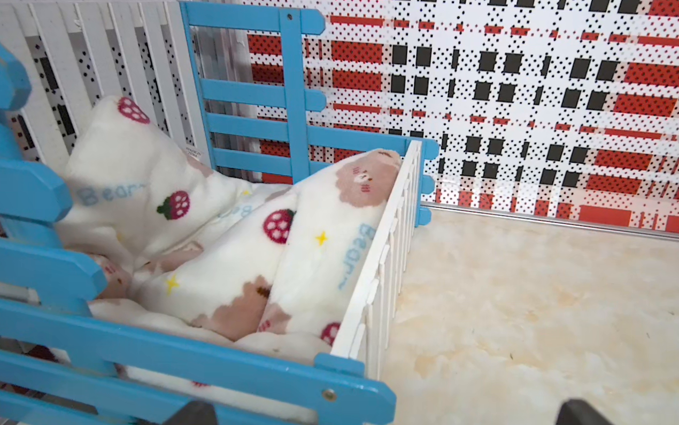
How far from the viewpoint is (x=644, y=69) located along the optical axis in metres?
0.386

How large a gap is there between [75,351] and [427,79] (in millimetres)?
427

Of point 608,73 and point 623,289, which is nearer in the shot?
point 623,289

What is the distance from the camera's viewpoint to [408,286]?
0.343 meters

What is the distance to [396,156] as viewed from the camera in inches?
13.59

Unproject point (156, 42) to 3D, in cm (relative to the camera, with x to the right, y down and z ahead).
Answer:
(-17.5, -15.5, 37.7)

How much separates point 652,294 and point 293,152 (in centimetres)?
40.1

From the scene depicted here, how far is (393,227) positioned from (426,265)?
0.146 metres

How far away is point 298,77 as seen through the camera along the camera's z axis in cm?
38.8

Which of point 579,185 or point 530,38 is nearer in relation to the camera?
point 530,38

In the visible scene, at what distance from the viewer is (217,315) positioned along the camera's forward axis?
0.875 feet

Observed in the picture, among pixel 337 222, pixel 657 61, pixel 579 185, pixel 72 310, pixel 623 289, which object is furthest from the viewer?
pixel 579 185

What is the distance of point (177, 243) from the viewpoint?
1.182 feet

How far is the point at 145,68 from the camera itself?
1.219ft

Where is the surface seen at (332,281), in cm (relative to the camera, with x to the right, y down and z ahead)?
(-0.3, 4.5, 25.4)

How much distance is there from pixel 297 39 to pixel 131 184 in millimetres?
199

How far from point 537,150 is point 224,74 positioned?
0.417 metres

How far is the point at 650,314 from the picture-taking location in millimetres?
297

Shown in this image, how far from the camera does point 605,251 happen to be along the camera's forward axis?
379mm

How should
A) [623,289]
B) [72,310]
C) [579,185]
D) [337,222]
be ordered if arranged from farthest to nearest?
[579,185] > [623,289] > [337,222] > [72,310]

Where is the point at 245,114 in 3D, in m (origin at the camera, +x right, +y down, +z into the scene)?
(-0.134, -0.135, 0.554)

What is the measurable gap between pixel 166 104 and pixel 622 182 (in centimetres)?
56.9

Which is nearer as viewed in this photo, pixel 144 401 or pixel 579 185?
pixel 144 401
